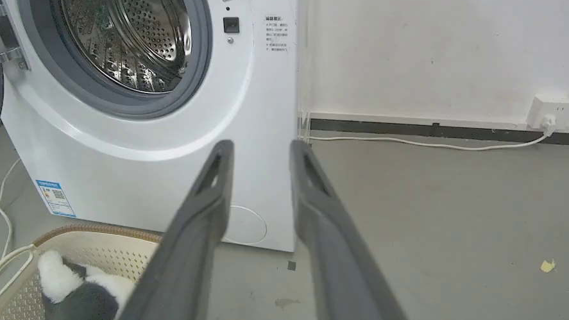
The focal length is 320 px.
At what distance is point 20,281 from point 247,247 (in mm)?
417

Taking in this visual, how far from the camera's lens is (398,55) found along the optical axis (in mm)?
912

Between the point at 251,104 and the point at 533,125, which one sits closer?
the point at 251,104

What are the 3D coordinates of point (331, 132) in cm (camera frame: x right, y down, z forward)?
(15.9, -9.7, 109.4)

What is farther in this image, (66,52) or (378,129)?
(378,129)

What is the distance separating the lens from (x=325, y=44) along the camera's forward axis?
0.916 metres

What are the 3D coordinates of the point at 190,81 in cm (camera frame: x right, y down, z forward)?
(-15.0, -12.6, 48.0)

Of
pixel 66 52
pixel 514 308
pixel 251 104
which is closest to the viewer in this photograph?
pixel 251 104

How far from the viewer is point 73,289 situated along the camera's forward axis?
0.486 meters

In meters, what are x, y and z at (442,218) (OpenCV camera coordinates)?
(0.370, 0.135, 0.785)

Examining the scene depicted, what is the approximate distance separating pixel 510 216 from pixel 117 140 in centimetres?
89.0

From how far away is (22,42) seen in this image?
19.10 inches

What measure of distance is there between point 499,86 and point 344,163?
1.616 feet

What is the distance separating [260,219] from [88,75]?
1.428ft

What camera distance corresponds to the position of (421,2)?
2.699 ft

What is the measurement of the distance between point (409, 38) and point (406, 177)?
0.389 m

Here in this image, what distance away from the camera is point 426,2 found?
0.824m

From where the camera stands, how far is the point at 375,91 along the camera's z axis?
98.4 cm

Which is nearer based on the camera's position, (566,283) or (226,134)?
(226,134)

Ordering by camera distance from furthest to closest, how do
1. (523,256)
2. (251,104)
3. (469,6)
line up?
(469,6) > (523,256) > (251,104)

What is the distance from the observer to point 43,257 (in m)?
0.500

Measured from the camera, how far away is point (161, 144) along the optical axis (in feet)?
1.853

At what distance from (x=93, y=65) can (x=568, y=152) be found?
4.238 ft
